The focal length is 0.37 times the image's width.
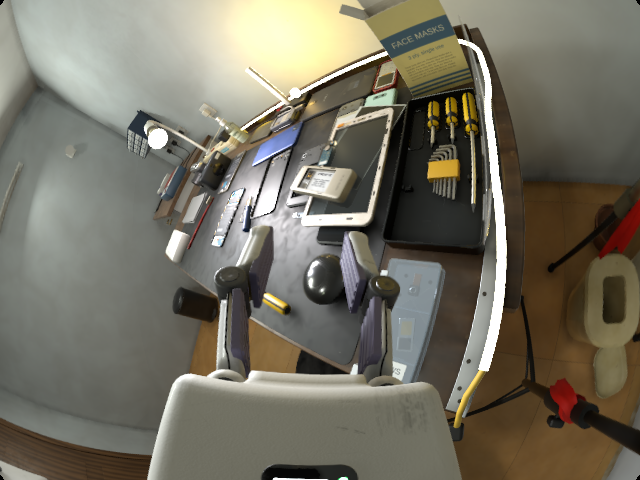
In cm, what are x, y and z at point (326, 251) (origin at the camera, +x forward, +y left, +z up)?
(29.3, -0.8, -1.4)

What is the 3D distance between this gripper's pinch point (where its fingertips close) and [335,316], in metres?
0.134

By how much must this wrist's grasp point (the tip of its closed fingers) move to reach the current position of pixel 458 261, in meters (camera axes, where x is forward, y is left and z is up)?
(0.049, -0.128, -0.008)

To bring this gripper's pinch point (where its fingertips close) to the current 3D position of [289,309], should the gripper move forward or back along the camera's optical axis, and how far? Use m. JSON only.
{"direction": "forward", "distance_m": 0.153}

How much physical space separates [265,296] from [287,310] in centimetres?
4.5

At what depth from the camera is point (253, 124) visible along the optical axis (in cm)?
73.0

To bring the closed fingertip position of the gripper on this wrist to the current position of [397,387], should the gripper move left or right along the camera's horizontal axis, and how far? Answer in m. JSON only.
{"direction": "right", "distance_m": 0.027}

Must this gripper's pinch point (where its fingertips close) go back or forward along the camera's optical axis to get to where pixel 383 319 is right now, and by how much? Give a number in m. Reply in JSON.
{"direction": "back", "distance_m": 0.049}

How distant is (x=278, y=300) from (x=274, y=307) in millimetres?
11

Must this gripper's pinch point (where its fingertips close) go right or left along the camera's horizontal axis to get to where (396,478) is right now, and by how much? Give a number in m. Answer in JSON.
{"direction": "right", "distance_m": 0.023}

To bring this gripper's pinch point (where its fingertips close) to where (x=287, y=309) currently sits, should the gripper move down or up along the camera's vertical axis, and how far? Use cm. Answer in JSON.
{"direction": "down", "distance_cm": 7.6}

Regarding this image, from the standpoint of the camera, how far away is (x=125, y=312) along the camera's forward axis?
154.5 cm

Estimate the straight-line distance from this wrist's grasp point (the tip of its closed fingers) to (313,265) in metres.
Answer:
0.123

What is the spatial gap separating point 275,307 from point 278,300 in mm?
10

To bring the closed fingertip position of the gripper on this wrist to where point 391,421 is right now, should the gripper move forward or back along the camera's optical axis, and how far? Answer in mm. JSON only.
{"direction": "back", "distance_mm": 94}

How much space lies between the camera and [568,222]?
0.558 meters

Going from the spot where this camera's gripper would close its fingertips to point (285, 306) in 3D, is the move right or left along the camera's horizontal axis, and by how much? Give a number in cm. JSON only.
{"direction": "left", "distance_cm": 3.6}

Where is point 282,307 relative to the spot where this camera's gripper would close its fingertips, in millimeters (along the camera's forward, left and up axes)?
(148, 39, -73)

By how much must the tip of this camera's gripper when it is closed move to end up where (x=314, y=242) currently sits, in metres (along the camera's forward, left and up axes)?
(0.177, 0.000, 0.007)

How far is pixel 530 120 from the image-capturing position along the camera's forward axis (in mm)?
482
